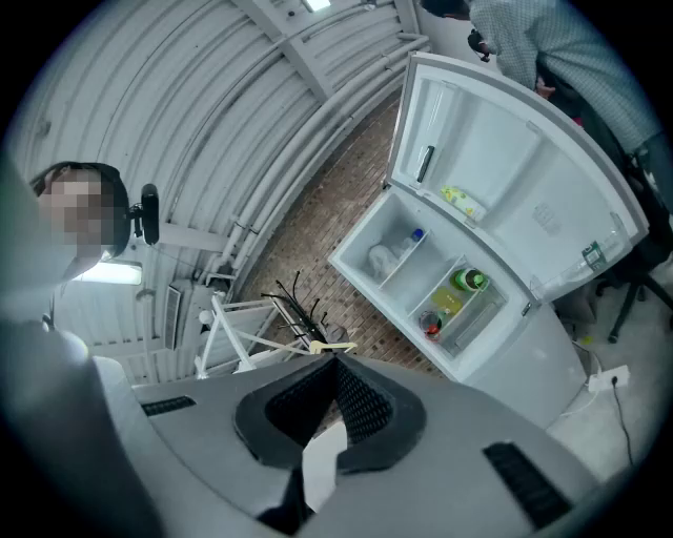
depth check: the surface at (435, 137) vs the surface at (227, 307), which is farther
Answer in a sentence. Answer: The surface at (227, 307), it's more distant.
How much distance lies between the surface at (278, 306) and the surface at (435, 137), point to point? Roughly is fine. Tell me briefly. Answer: Around 1.6 m, point to point.
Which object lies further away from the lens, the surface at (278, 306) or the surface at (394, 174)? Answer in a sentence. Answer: The surface at (278, 306), it's more distant.
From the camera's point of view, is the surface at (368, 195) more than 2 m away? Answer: no
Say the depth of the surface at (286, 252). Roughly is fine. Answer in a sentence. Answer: That's 1.6 m.
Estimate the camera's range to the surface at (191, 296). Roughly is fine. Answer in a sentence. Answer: It's about 1.4 m away.
